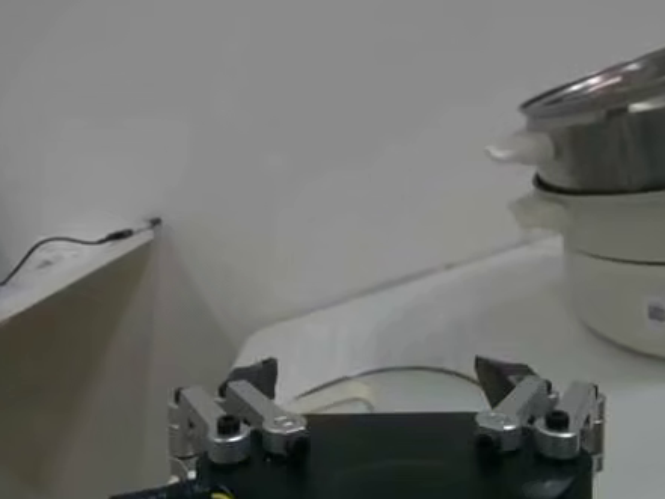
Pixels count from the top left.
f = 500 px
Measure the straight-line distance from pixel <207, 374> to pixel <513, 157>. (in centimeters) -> 64.6
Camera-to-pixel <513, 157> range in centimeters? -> 41.5
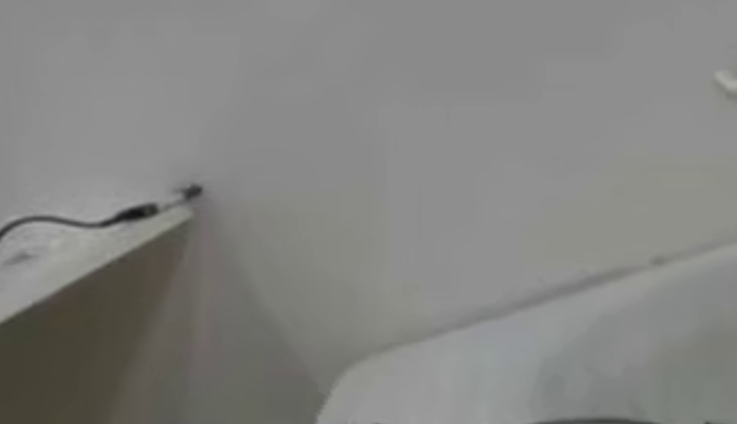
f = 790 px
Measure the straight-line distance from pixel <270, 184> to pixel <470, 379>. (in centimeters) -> 29.4
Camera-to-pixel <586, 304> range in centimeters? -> 70.9
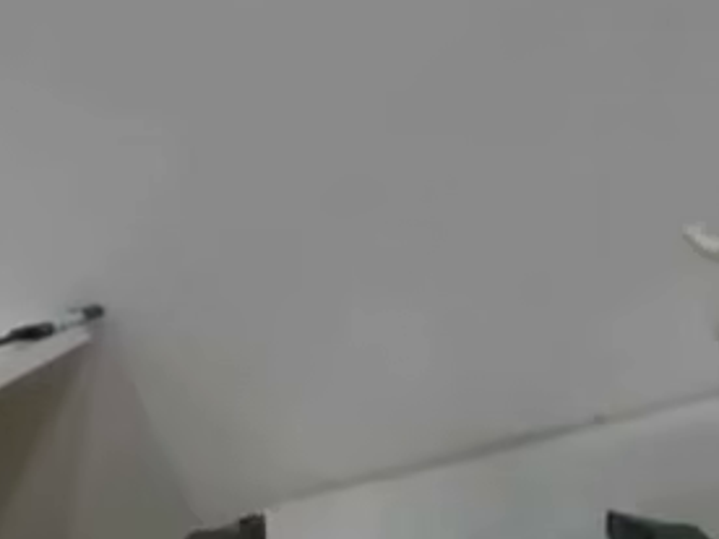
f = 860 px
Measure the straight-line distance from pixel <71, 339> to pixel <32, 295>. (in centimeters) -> 8.2
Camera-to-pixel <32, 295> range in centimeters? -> 80.6
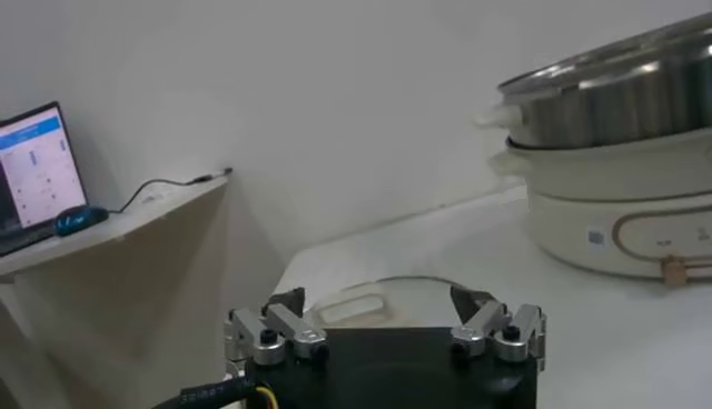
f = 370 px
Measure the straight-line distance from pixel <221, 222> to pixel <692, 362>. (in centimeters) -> 80.1
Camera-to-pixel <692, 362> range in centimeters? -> 26.9
